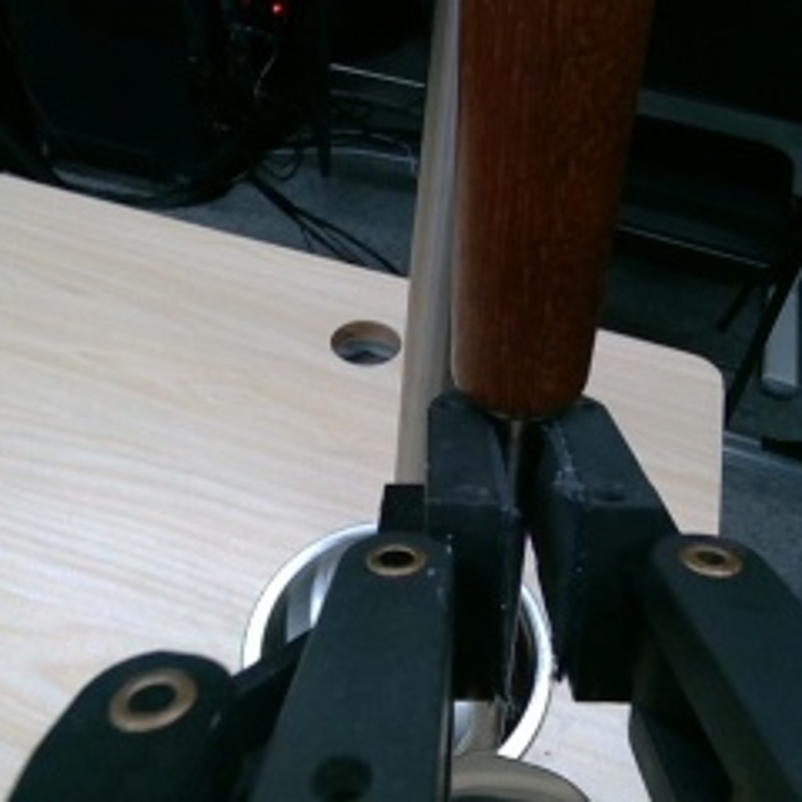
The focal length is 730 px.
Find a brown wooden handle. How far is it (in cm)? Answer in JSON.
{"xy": [549, 51], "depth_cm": 7.2}
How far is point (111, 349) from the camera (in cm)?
49.2
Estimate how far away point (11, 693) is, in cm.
32.5
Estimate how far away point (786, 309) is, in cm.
170.3
